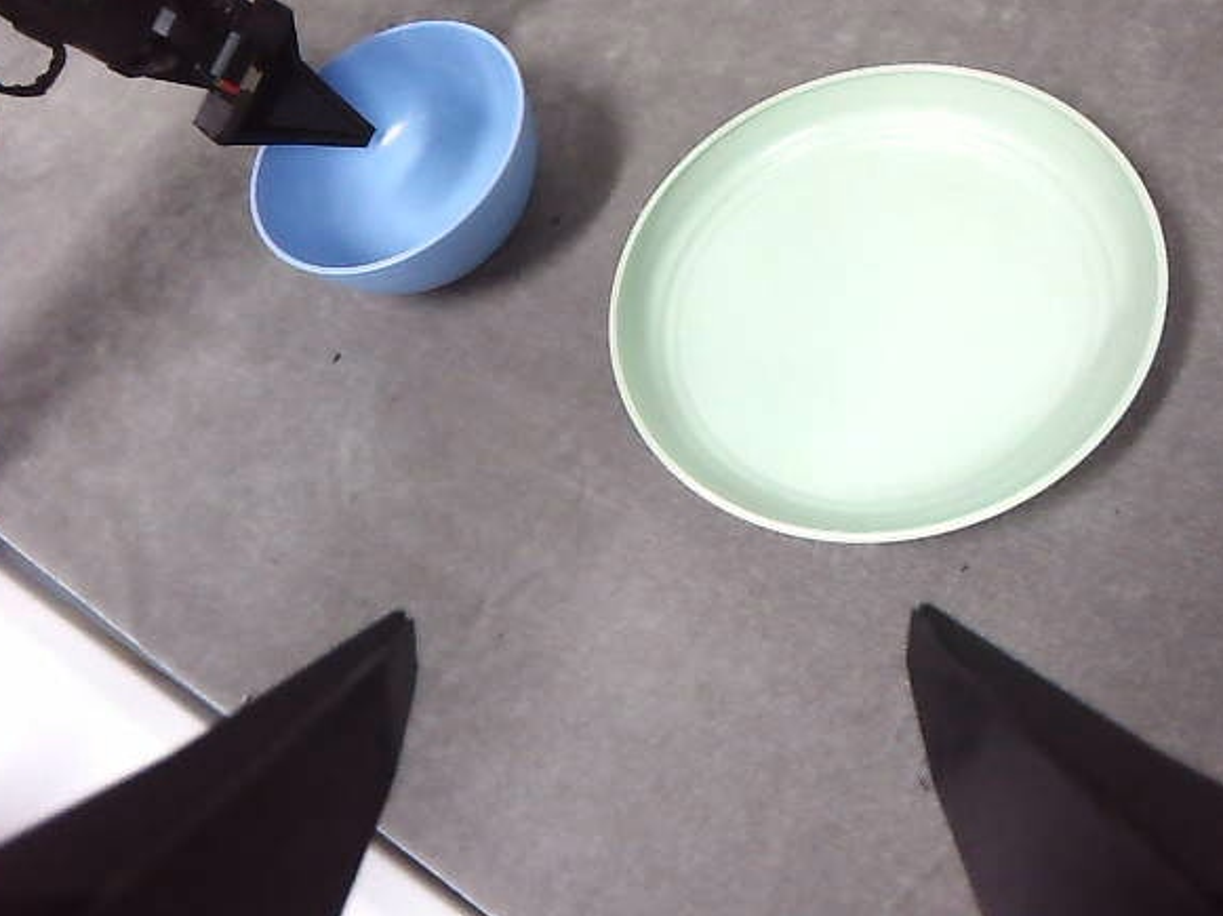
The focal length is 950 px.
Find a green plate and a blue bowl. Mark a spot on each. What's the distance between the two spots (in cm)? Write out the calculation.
Green plate: at (889, 297), depth: about 36.9 cm
Blue bowl: at (403, 213), depth: about 46.4 cm
Offset in the image plane: about 22.1 cm
Depth offset = 46.4 - 36.9 = 9.5 cm
Distance = sqrt(offset in the image plane^2 + depth offset^2) = sqrt(22.1^2 + 9.5^2) = 24.1 cm
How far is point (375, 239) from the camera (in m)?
0.458
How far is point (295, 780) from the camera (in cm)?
9.0
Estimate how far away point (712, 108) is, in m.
0.442
